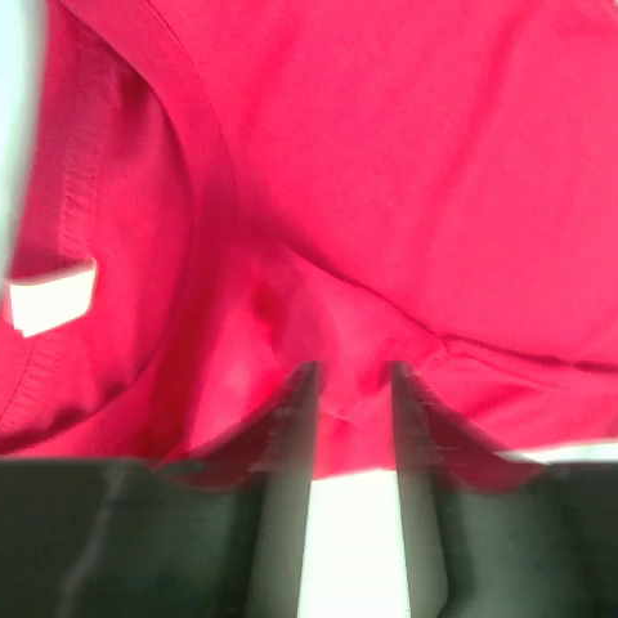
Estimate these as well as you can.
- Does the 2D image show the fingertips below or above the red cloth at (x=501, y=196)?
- In the 2D image, the fingertips are below the red cloth at (x=501, y=196).
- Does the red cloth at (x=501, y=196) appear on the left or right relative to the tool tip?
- Should be right.
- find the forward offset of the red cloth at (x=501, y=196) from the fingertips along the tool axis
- It's 6.4 inches.
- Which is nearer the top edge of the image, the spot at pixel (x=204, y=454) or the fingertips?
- The fingertips are closer to the top edge than the spot at pixel (x=204, y=454).
